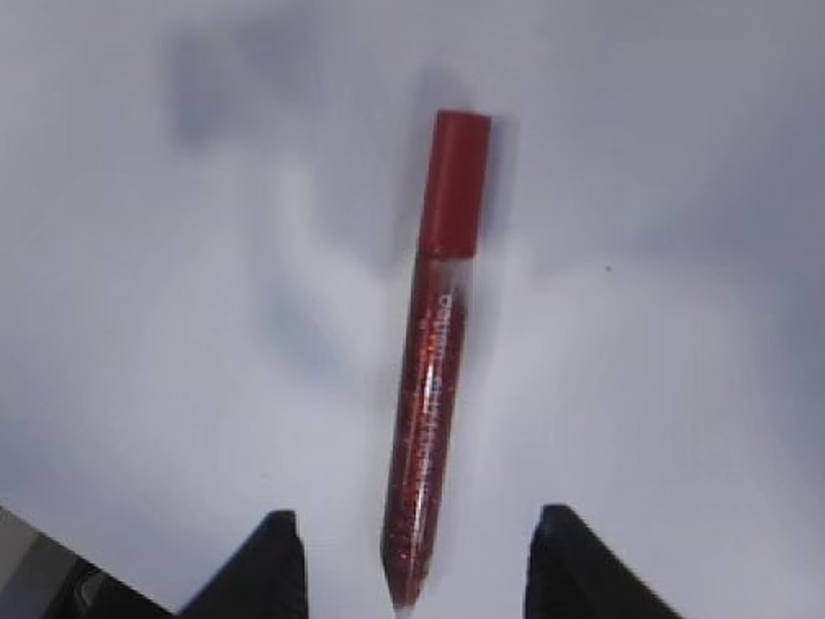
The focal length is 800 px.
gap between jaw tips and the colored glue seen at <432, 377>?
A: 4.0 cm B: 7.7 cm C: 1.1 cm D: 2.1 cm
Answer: B
